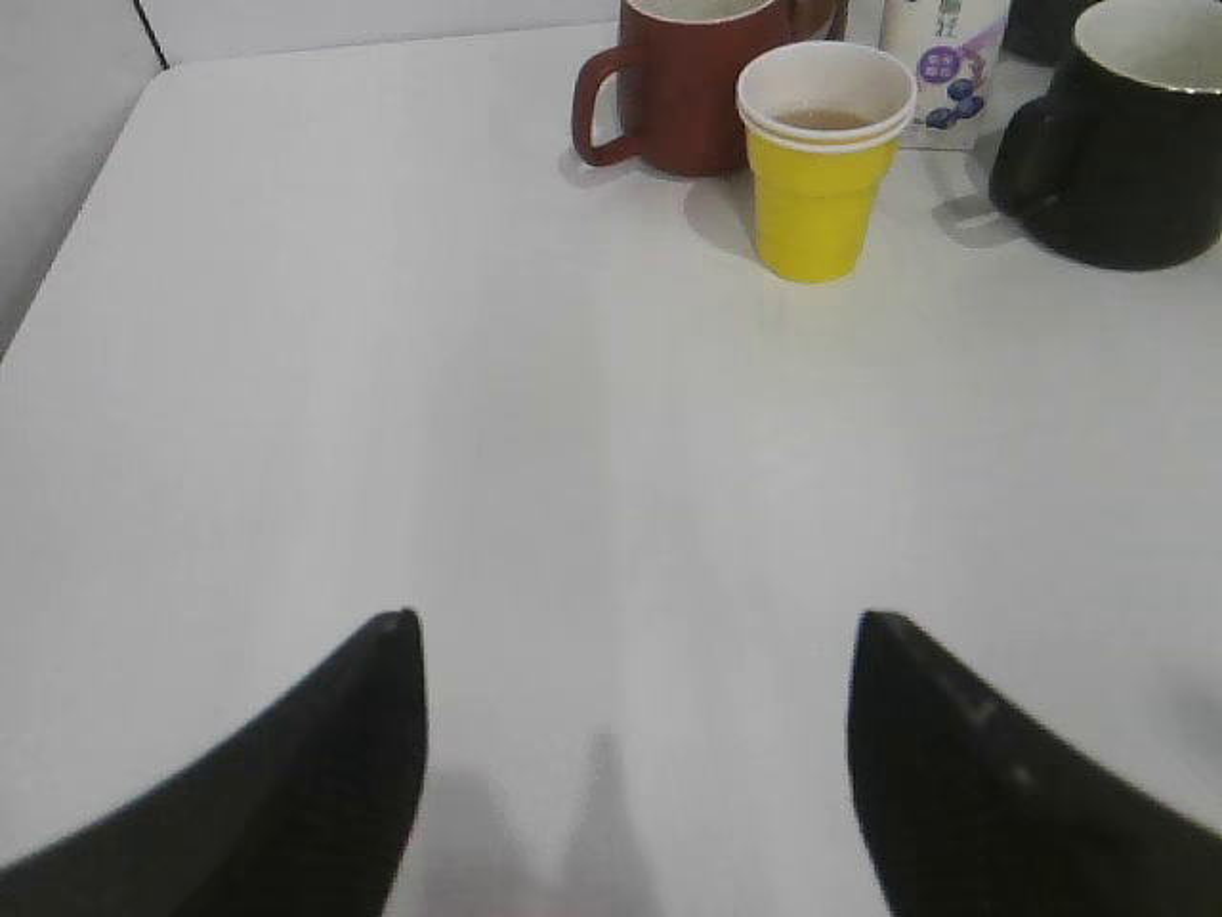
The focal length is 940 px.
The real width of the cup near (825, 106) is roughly six centimetres.
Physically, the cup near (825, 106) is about ten centimetres in length.
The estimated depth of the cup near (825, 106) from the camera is forty centimetres.
